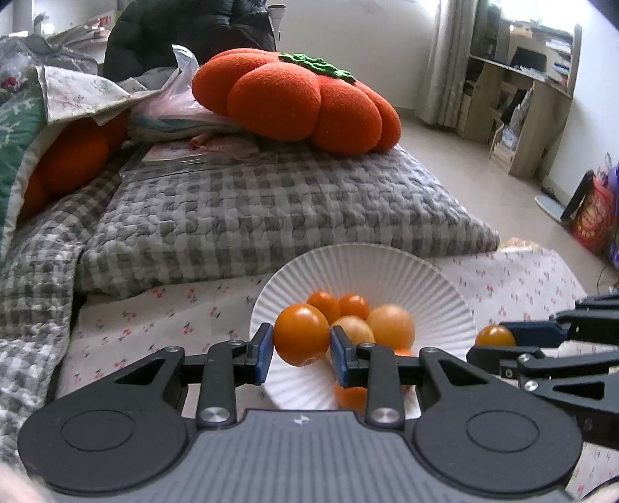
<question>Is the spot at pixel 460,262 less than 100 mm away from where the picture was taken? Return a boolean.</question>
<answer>False</answer>
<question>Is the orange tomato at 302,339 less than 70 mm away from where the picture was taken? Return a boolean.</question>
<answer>False</answer>
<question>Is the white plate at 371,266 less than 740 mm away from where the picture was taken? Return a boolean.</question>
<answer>True</answer>
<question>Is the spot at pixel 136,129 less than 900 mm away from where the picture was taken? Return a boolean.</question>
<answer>True</answer>
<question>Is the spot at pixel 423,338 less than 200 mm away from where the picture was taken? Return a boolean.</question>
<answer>False</answer>
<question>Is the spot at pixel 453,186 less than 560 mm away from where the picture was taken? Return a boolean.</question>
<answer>False</answer>
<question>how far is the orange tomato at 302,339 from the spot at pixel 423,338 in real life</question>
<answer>Around 169 mm.</answer>
